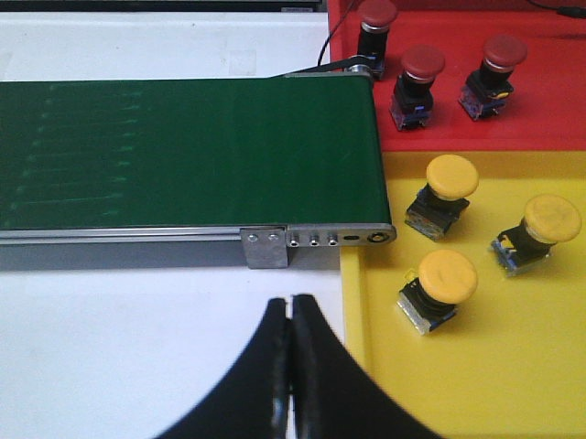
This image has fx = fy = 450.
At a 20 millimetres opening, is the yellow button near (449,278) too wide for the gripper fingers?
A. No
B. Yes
B

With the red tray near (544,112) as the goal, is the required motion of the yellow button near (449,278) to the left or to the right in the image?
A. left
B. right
B

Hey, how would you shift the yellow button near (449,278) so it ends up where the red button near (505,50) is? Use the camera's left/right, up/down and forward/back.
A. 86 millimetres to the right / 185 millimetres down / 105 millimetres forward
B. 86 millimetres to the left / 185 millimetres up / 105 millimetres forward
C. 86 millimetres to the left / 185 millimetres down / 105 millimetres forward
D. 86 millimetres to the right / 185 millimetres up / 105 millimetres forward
D

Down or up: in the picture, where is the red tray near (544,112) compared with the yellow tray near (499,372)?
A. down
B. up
B

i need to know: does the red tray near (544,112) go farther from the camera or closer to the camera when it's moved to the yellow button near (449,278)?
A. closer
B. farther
A

